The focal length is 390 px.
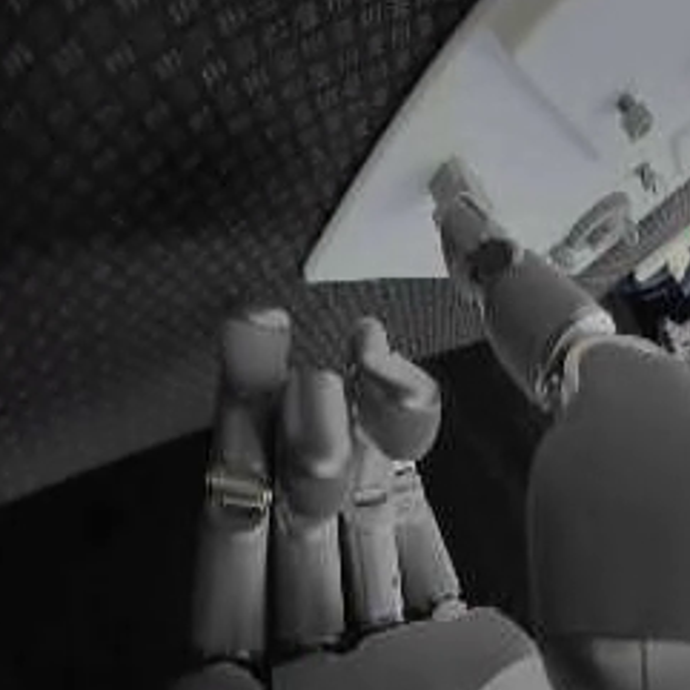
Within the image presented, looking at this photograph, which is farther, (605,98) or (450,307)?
(450,307)

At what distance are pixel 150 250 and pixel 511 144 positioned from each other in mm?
147

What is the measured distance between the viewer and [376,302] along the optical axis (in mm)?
238

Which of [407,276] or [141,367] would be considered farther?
[407,276]

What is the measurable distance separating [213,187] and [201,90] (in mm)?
30

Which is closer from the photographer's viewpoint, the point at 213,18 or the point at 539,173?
the point at 213,18

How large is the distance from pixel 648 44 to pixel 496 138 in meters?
0.070

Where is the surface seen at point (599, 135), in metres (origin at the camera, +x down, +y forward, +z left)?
(-0.085, 0.147, -0.115)

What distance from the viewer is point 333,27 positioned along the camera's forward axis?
95mm

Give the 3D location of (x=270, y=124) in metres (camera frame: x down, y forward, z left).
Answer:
(-0.053, 0.113, 0.025)

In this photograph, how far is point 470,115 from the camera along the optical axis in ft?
0.428

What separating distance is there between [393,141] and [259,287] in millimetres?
79

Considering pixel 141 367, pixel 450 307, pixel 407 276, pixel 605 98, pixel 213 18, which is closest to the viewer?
pixel 213 18

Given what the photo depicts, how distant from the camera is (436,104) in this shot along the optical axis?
12.1cm

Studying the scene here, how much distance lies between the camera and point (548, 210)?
0.224 metres

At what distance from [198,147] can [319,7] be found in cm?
4.6

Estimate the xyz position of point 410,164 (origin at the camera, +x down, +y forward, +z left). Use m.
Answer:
(-0.056, 0.143, -0.023)

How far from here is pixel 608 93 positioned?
0.119 metres

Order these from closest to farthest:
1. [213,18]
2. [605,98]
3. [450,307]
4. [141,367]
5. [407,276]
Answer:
1. [213,18]
2. [605,98]
3. [141,367]
4. [407,276]
5. [450,307]

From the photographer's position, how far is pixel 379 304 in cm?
24.2

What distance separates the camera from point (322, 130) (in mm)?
123

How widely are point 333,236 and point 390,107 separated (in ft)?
0.164

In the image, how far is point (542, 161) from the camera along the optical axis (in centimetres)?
17.1
